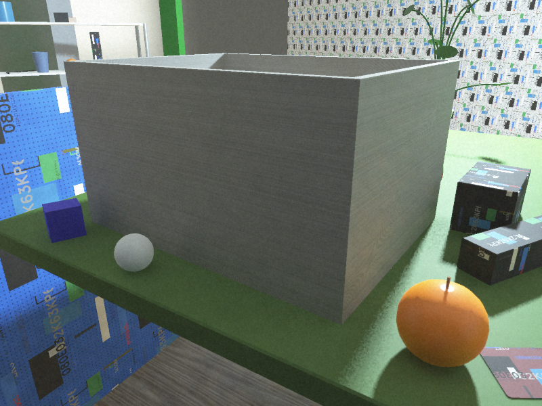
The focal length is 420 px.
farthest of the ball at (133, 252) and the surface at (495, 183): the surface at (495, 183)
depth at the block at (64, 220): 54.1 centimetres
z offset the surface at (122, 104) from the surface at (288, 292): 6.4 centimetres
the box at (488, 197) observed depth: 53.6 centimetres
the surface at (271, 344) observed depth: 36.4 centimetres
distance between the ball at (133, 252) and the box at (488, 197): 44.0 centimetres
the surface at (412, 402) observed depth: 30.6 centimetres
